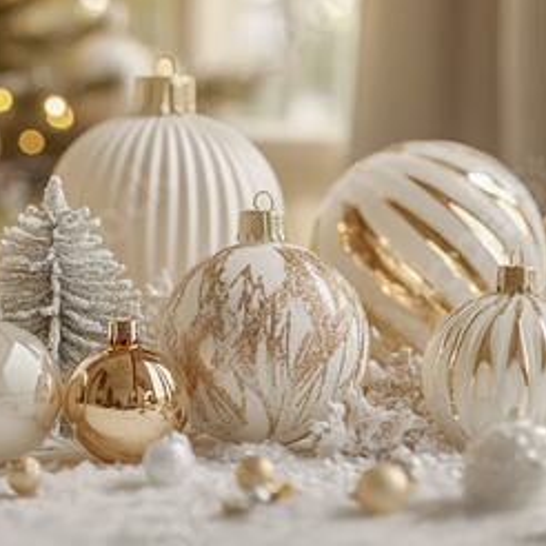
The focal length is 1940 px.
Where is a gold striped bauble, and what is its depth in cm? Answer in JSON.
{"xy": [427, 234], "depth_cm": 85.5}
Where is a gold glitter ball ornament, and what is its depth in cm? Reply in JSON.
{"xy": [265, 334], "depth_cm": 76.0}
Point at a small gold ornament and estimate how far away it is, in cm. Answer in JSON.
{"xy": [125, 396], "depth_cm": 74.4}
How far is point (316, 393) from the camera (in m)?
0.77
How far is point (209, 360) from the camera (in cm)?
76.7
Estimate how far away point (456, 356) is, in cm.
75.3
